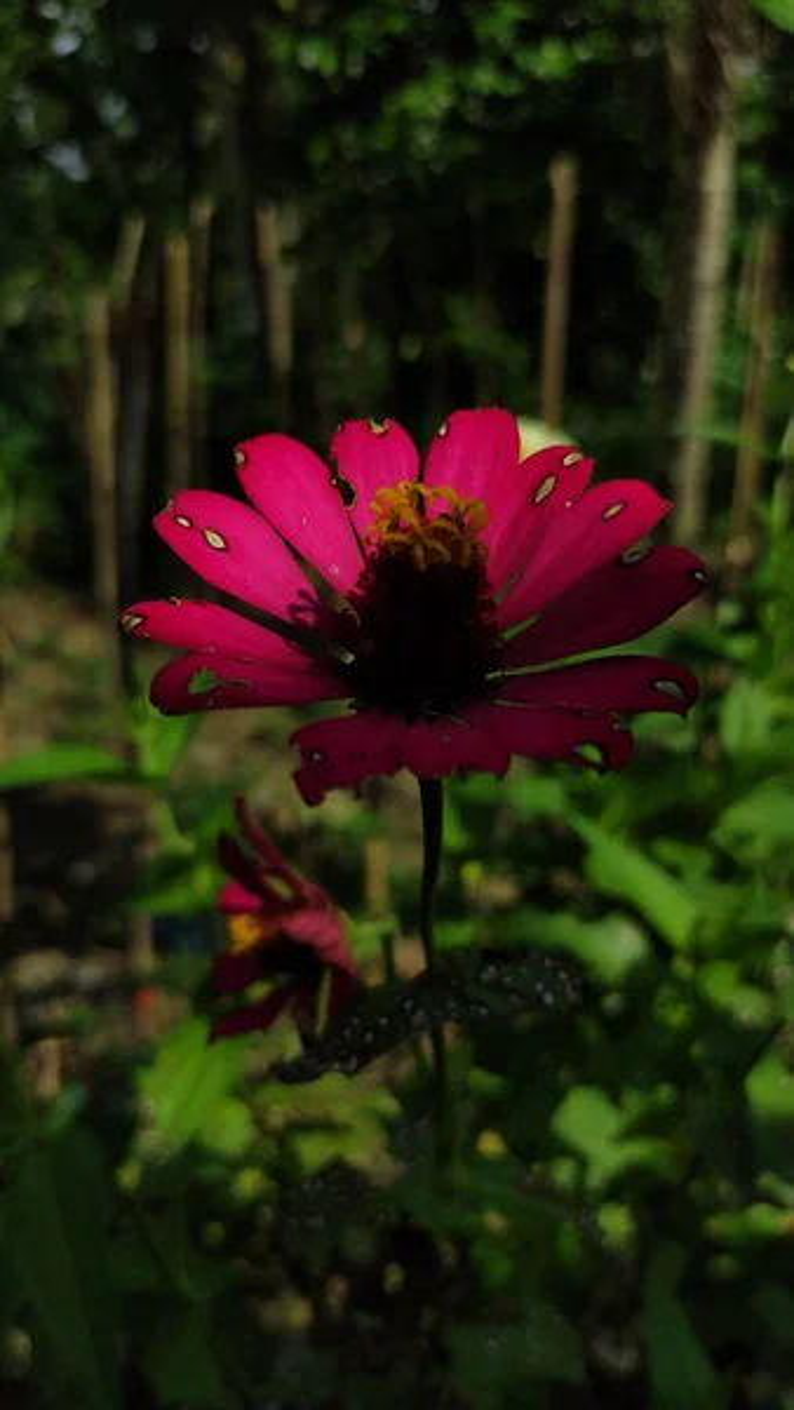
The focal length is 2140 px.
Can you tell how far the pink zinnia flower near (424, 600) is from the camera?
27.8 cm

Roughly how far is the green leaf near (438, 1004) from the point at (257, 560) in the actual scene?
6.3 cm

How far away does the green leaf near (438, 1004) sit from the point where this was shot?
28.3 cm

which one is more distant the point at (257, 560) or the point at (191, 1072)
The point at (191, 1072)

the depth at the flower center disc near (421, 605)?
27.8 cm

